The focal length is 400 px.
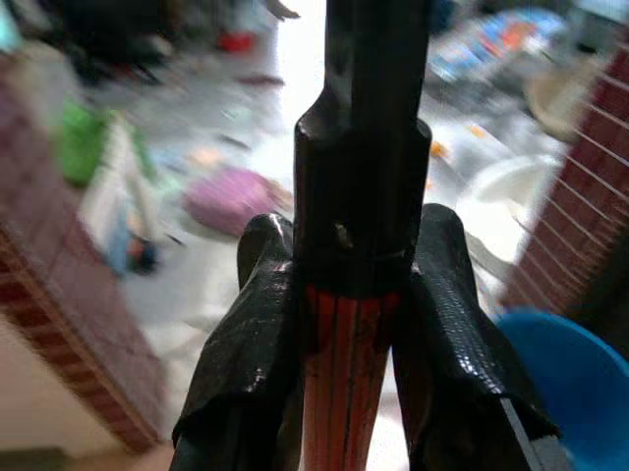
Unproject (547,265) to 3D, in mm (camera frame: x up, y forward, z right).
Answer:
(-63, 853, 495)

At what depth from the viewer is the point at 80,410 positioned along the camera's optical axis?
66.1 centimetres

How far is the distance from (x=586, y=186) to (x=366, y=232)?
826 millimetres

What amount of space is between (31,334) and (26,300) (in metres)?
0.063

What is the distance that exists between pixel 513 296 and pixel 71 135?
45.11 inches

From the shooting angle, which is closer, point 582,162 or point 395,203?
point 395,203

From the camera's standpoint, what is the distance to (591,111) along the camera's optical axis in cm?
69.6

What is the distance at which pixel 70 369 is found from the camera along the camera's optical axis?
1.876 ft

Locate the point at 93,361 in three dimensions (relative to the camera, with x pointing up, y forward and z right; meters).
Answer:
(-0.185, 0.585, -0.329)

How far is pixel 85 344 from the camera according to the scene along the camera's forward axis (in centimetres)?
56.7

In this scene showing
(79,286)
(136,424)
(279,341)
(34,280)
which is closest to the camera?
(279,341)

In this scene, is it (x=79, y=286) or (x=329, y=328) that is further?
(x=79, y=286)

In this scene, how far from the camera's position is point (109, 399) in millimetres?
649

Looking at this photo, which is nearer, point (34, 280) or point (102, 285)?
point (34, 280)

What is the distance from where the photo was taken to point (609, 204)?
0.684 meters

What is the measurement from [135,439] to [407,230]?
875mm

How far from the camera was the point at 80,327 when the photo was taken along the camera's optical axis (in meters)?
0.557

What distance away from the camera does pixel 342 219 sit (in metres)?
0.064

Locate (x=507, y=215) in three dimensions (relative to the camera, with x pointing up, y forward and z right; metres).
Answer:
(0.063, 1.210, 0.578)

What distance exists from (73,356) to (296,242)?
0.610 metres

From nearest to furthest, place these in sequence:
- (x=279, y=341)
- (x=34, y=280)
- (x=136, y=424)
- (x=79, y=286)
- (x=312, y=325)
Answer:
(x=279, y=341), (x=312, y=325), (x=34, y=280), (x=79, y=286), (x=136, y=424)

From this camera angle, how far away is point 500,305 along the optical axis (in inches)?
40.84

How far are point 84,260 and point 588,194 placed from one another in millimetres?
868
